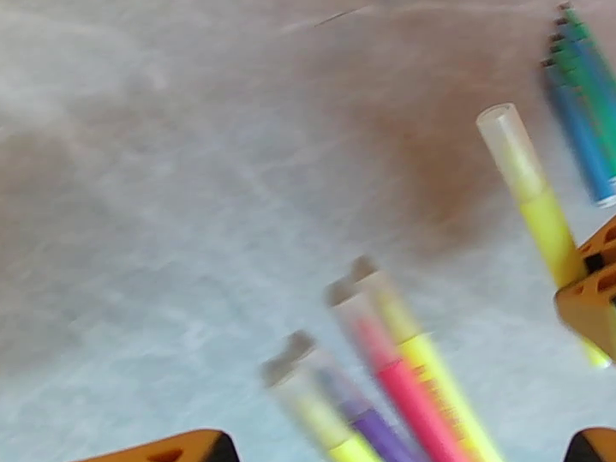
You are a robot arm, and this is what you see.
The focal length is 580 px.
Is the yellow pen at (414, 343) off the gripper's direction of travel by a distance greater than 0.051 metres? True or false? True
If the fingertips moved straight toward the purple pen at (349, 401) and could travel 0.4 metres, would they fall short of it? True or false? False
Would the fingertips stop short of being level with the yellow pen at (414, 343) if the gripper moved 0.2 metres the way it points? True or false? False
